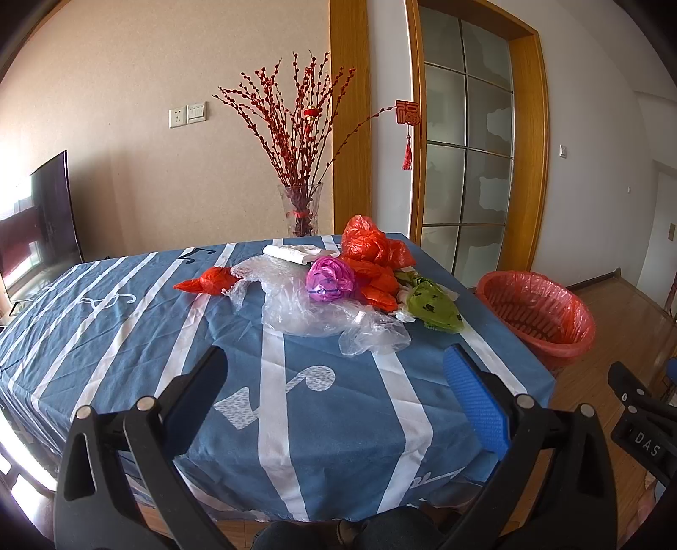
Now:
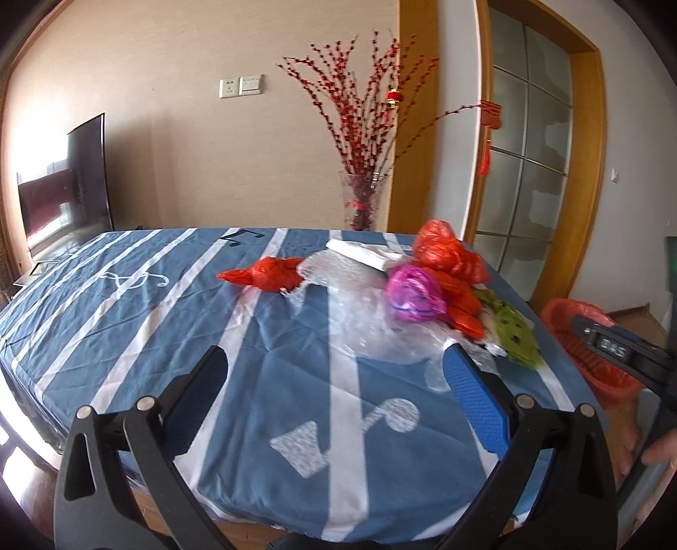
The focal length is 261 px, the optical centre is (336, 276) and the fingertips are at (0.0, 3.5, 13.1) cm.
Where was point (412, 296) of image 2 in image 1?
[322, 279]
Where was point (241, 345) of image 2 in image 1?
[194, 338]
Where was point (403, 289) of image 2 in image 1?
[315, 276]
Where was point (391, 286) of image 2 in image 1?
[308, 275]
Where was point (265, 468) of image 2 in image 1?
[210, 425]
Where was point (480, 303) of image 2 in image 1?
[400, 282]
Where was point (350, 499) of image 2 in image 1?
[275, 446]
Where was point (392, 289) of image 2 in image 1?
[309, 277]
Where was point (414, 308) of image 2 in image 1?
[323, 289]
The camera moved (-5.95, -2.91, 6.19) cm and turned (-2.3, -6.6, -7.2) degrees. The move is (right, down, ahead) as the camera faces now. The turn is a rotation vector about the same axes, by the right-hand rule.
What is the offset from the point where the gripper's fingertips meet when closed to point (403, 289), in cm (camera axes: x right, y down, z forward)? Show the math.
In image 1: (315, 276)
Lens distortion: small
Corrected for the turn = (315, 276) rotated by (2.3, 6.6, 7.2) degrees = (346, 265)
Disparity in x = 346 - 403 = -57 px
Pixels from centre = 346 - 336 = 10 px
Depth = (focal length * move right - pixels from centre * move ahead) / disparity = (261 * (-5.95) - 10 * 6.19) / (-57) = (-1552.95 - 61.9) / (-57) = -1614.85 / (-57) = 28.3 cm
Right of the camera ≈ 7.4 cm
Down from the camera ≈ 1.5 cm
From the fingertips = (right, down, depth) - fingertips = (7.4, 1.5, 28.3) - (0.0, 3.5, 13.1) = (7.4, -2.0, 15.2) cm
Between the fingers? no
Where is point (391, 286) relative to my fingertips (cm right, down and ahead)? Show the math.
In image 1: (308, 275)
Lens distortion: small
Corrected for the turn = (308, 275) rotated by (2.3, 6.6, 7.2) degrees = (339, 263)
Disparity in x = 339 - 391 = -52 px
Pixels from centre = 339 - 336 = 3 px
Depth = (focal length * move right - pixels from centre * move ahead) / disparity = (261 * (-5.95) - 3 * 6.19) / (-52) = (-1552.95 - 18.57) / (-52) = -1571.52 / (-52) = 30.2 cm
Right of the camera = (x - centre x) * depth / focal length = (391 - 336) * 30.2 / 261 = 6.4 cm
Down from the camera = (y - centre y) * depth / focal length = (286 - 276) * 30.2 / 261 = 1.2 cm
From the fingertips = (right, down, depth) - fingertips = (6.4, 1.2, 30.2) - (0.0, 3.5, 13.1) = (6.4, -2.3, 17.1) cm
Between the fingers? no
